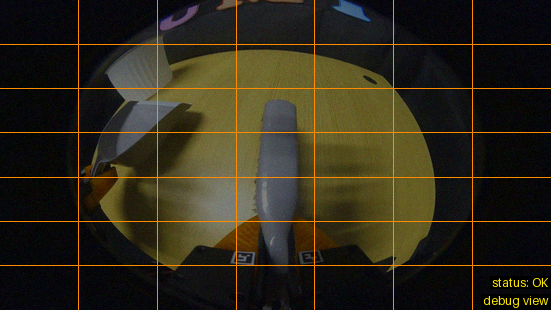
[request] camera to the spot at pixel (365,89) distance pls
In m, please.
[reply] 0.245 m
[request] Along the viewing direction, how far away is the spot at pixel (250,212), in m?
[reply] 0.164 m
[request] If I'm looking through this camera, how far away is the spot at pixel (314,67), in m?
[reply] 0.263 m
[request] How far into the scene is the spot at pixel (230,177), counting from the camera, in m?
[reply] 0.179 m
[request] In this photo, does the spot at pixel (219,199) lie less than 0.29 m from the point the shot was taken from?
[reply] yes
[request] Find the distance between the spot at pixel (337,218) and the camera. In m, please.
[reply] 0.160 m
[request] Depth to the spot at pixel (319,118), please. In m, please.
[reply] 0.208 m
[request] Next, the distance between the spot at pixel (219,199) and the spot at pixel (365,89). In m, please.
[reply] 0.414 m
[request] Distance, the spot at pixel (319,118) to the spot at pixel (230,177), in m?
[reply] 0.169 m
